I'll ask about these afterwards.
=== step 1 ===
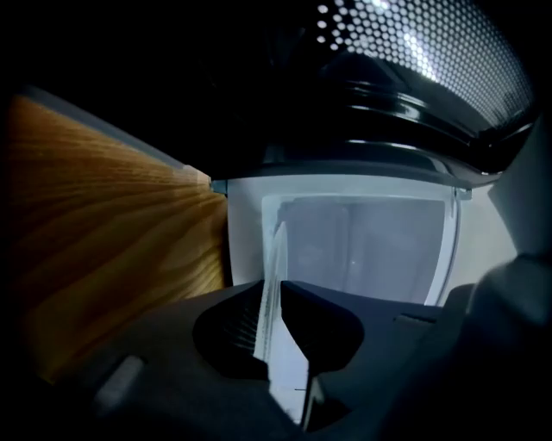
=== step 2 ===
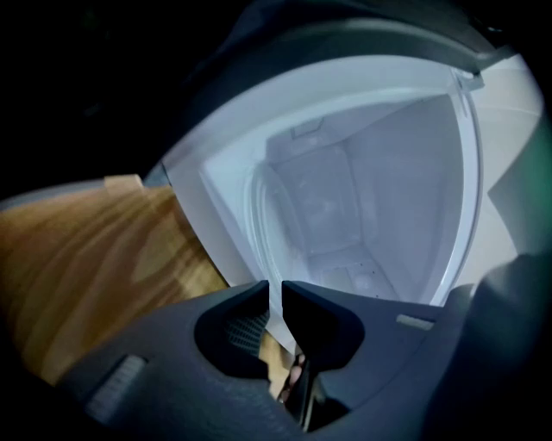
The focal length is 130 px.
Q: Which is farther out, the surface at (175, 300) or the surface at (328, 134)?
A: the surface at (328, 134)
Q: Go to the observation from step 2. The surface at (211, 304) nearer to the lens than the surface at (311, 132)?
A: yes
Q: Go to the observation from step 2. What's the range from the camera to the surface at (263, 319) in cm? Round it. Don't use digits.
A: nine centimetres
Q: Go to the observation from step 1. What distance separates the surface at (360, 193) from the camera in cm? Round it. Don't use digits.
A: nine centimetres
